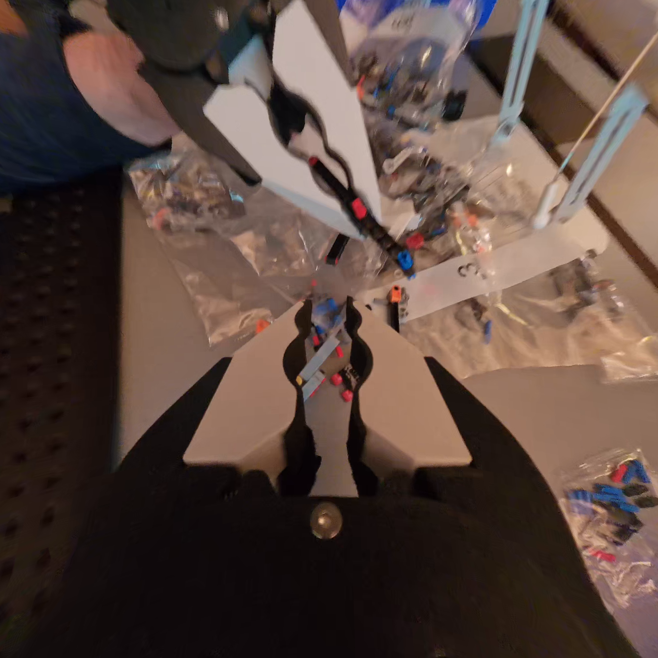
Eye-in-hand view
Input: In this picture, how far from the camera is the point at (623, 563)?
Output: The distance between the lens and the point at (623, 563) is 188 mm.
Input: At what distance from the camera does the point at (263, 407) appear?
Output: In camera coordinates, the point at (263, 407) has a depth of 76 mm.
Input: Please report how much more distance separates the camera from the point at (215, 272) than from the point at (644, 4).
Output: From the camera, the point at (215, 272) is more distant than the point at (644, 4) by 143 mm.
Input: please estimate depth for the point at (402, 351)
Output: From the lens, the point at (402, 351) is about 96 mm away.
